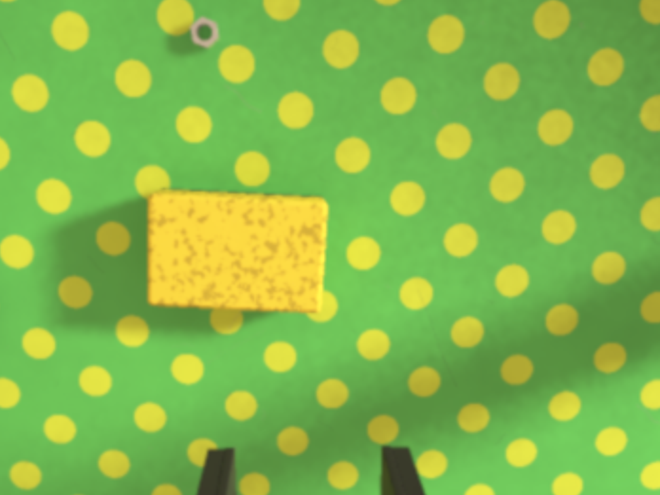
Input: How much distance separates the camera from the surface at 571,458?
Output: 0.377 meters.
Input: What depth does the camera see the surface at 549,274 at?
Output: 0.352 meters.
Input: For this image, determine the depth of the sponge at 236,251.
Output: 0.307 meters.
Input: What's the distance from my viewpoint to the surface at 332,463?
Output: 0.367 meters.
Input: Is the surface at 374,342 more remote from the camera than the nut at 196,29? Yes or no?
Output: Yes.
Input: Estimate the true distance between the nut at 196,29 and the sponge at 236,251.
Output: 0.114 meters.
Input: Depth estimate for the surface at 76,253, please.
Output: 0.329 meters.
Input: The surface at 251,105 — depth?
Output: 0.320 meters.
